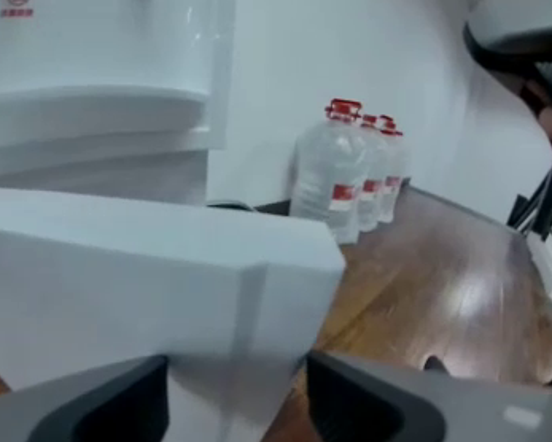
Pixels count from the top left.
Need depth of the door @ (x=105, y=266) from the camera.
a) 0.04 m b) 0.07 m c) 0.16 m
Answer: b
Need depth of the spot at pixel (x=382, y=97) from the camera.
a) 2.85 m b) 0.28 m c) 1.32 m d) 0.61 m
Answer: c
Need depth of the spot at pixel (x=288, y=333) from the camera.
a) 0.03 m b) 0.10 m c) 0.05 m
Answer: b
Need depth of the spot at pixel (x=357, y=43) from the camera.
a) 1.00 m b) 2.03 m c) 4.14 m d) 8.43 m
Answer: a
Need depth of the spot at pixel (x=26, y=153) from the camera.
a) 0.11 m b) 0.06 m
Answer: a
